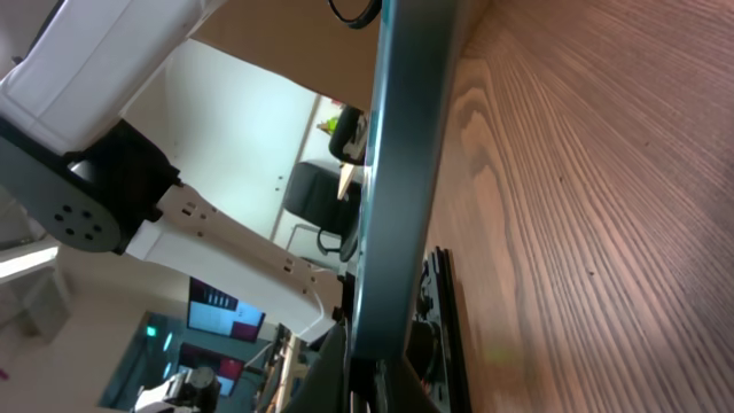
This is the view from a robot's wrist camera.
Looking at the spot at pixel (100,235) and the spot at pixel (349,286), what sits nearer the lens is the spot at pixel (100,235).
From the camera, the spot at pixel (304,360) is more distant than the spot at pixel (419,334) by 43.0 inches.
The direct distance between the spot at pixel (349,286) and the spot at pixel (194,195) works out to 7.3 inches.
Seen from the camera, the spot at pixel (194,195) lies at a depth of 13.6 inches.
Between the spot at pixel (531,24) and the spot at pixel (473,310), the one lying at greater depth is the spot at pixel (531,24).
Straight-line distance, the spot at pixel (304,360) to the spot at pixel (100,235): 54.7 inches.
